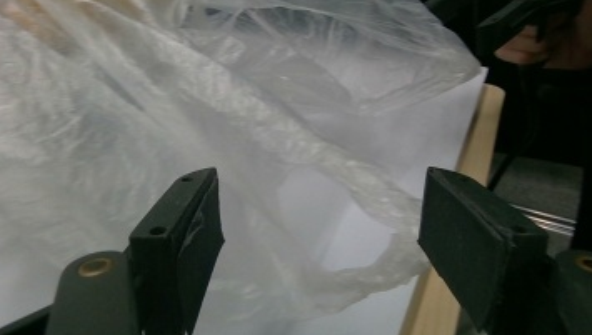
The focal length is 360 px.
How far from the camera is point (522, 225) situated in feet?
0.230

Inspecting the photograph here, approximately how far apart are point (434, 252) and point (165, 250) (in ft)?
0.219

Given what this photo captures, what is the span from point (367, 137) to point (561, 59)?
0.194 m

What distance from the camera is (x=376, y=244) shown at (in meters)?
0.245

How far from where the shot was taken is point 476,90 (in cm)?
45.3

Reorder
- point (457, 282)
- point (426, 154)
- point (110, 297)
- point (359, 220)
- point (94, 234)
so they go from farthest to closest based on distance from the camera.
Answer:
point (426, 154), point (359, 220), point (94, 234), point (457, 282), point (110, 297)

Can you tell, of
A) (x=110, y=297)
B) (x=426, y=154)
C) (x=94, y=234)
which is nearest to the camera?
(x=110, y=297)

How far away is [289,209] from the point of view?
0.882 ft

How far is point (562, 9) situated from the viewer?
0.938 ft

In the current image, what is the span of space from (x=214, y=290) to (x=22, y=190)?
0.123m

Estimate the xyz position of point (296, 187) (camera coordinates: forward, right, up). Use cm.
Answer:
(28.8, 0.0, -1.6)

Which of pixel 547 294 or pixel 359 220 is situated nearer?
pixel 547 294

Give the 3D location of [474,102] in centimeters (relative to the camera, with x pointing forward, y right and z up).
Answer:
(42.6, 20.7, 7.6)

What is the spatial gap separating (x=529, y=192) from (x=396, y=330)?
1277mm

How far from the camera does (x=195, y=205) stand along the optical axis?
0.083 m

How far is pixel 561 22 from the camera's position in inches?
12.29

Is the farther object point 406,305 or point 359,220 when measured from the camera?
point 359,220

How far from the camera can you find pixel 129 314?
0.055m

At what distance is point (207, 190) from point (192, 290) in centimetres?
2.5

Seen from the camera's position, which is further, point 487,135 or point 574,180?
point 574,180

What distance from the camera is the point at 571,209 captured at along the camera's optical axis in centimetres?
118.0

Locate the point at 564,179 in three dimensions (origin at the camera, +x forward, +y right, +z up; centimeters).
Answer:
(130.4, 95.6, -4.2)

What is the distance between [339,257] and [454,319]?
2.91 inches
